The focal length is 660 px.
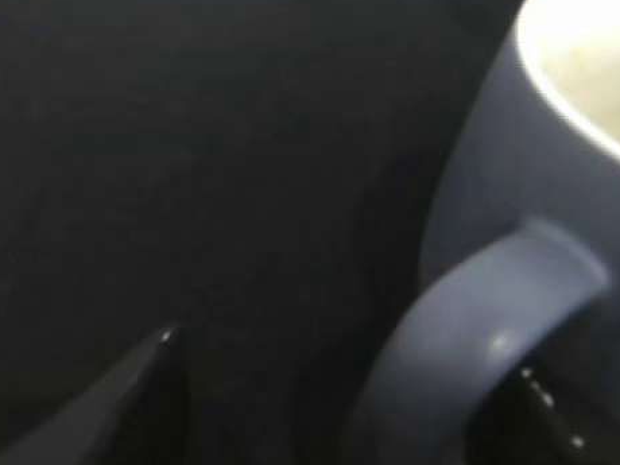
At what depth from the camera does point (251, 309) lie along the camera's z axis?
16.2 centimetres

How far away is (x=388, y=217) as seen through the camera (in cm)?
18.5

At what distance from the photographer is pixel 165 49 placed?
238 mm

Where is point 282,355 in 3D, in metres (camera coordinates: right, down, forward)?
(-0.006, 0.028, 0.153)

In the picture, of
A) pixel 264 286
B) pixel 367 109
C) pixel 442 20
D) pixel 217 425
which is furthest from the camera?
pixel 442 20

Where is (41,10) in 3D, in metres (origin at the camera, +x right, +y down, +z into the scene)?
(-0.103, -0.086, 0.253)

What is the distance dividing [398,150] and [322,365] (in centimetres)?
8.0

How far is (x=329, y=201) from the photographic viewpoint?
18.8 centimetres

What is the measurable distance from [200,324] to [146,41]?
0.421ft

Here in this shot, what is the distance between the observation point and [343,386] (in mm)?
149

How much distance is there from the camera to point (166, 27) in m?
0.25

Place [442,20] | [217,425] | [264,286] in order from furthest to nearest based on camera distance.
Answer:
[442,20] → [264,286] → [217,425]

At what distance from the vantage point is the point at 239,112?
214mm

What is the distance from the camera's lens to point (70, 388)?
14.6 centimetres

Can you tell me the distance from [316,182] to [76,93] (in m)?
0.09

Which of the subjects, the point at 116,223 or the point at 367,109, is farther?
the point at 367,109

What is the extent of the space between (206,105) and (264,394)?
10.6cm

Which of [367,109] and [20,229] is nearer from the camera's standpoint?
[20,229]

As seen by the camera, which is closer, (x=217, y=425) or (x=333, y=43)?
(x=217, y=425)

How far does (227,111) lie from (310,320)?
0.09m

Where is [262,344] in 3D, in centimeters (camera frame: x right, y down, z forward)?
(-1.1, 2.6, 15.5)

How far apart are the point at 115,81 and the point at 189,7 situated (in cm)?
5.5

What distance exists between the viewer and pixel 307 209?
18.5 centimetres
